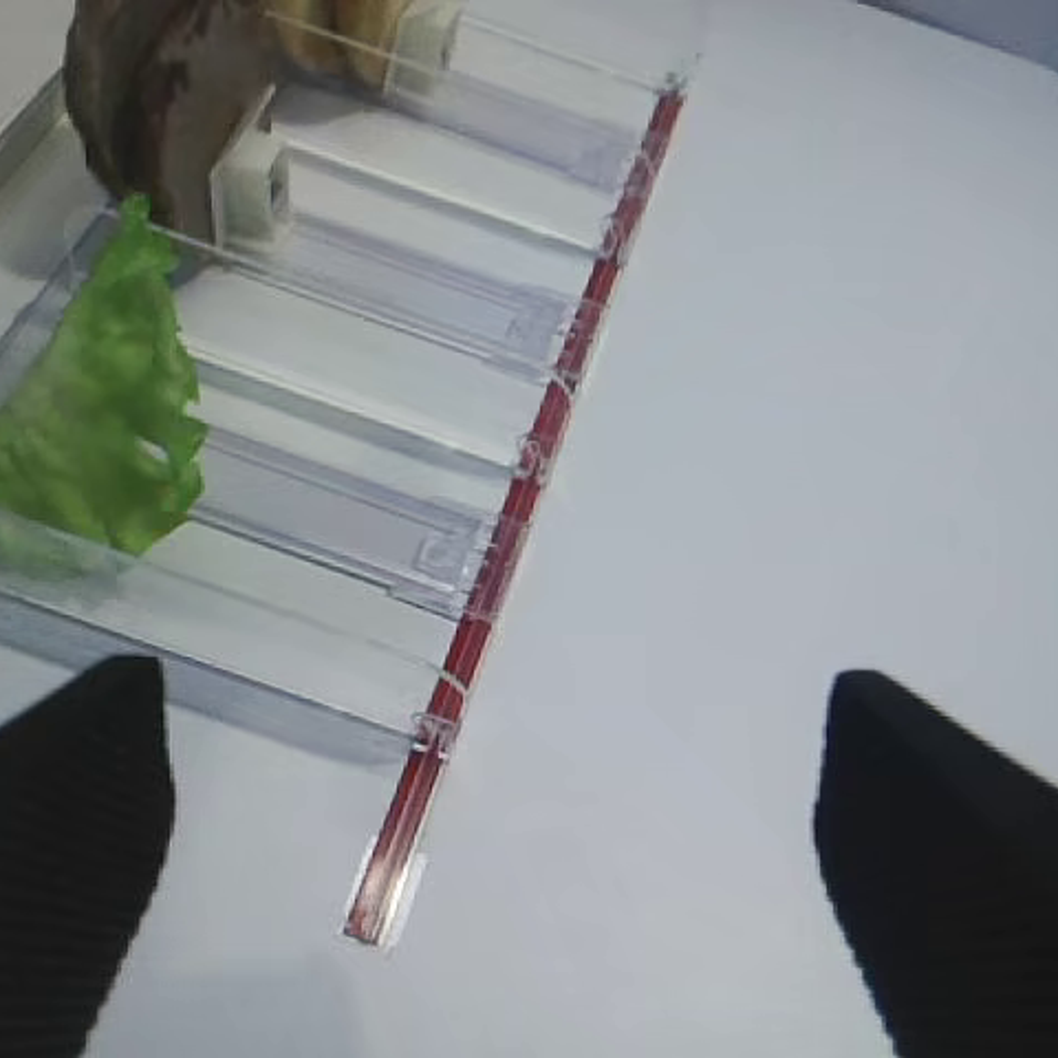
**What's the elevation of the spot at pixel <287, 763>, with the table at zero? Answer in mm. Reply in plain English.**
It's 0 millimeters up.

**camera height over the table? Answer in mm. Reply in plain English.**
It's 319 millimeters up.

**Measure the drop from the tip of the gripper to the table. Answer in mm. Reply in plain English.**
The drop is 203 millimeters.

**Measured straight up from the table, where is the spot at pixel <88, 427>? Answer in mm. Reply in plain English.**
Its height is 55 millimeters.

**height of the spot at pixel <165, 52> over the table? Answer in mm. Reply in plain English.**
Its height is 88 millimeters.

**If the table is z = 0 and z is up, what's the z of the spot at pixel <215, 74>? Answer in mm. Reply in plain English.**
Its height is 75 millimeters.

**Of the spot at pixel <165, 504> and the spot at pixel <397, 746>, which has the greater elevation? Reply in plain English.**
It's the spot at pixel <165, 504>.

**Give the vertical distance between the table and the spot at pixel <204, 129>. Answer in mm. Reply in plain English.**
It's 62 millimeters up.

